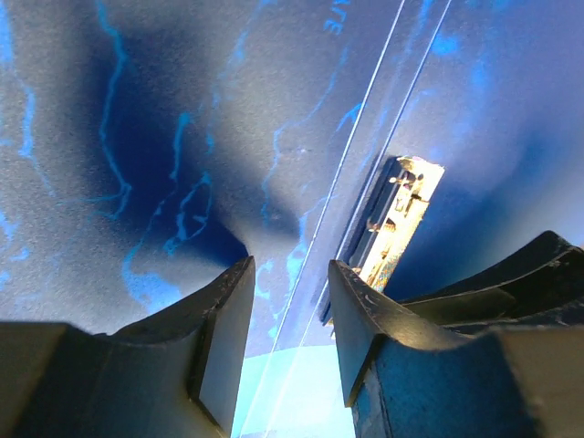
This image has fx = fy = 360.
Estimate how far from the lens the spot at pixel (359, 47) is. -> Approx. 12.6 centimeters
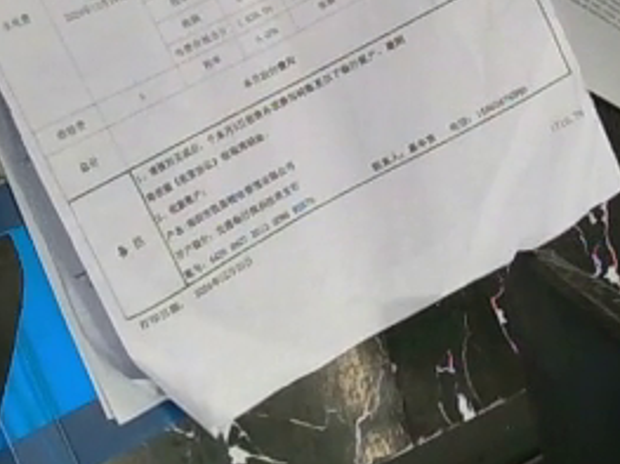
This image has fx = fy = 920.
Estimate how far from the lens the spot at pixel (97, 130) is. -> Approx. 34.0 centimeters
